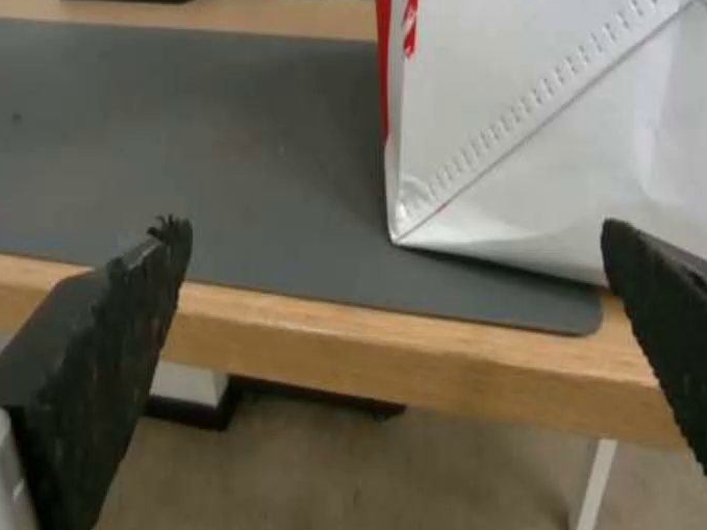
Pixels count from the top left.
Is the spot at (475, 242) out past 500 millimetres from the camera? True or false? Answer: False
Depth reading at the spot at (25, 251)? A rough figure will do. Answer: Roughly 279 millimetres.
Need depth of the spot at (435, 267) from the camera. A rough figure will do. Answer: The spot at (435, 267) sits about 271 millimetres away.
Of the spot at (418, 471) and the spot at (554, 309), which sits deeper in the scene? Answer: I'd go with the spot at (418, 471).
The spot at (696, 358) — depth? A rough figure will do. Answer: About 97 millimetres from the camera.
